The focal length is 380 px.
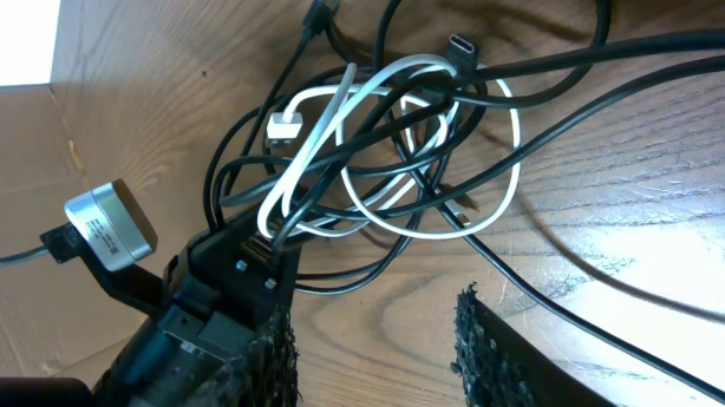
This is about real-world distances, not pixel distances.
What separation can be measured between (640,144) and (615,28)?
47 mm

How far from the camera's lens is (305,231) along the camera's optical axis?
0.242 m

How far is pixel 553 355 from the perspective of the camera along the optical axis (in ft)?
0.690

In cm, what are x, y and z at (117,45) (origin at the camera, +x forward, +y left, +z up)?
(50.5, 32.7, 21.1)

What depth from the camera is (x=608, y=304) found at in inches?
7.19

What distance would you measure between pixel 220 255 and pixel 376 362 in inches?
6.96

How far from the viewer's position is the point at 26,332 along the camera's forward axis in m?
0.752

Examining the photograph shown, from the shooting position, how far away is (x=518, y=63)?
0.164m

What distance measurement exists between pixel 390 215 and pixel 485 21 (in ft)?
0.368

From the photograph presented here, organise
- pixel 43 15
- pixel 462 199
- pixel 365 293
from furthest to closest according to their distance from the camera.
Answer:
1. pixel 43 15
2. pixel 365 293
3. pixel 462 199

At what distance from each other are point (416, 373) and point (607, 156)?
0.684 feet

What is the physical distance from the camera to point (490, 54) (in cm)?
18.5

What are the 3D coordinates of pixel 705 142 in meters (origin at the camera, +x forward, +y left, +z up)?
(0.142, -0.128, 0.023)

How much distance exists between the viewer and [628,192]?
0.163 metres

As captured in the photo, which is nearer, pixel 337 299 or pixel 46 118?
pixel 337 299

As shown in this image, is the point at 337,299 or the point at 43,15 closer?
the point at 337,299

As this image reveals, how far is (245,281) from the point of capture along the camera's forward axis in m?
0.222

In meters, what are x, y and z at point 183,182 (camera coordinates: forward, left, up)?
(0.486, 0.228, 0.027)

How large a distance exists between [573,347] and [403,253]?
0.113 metres

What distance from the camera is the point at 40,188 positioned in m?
0.806

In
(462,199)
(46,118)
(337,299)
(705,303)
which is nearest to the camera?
(705,303)

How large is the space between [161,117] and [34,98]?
1.962ft
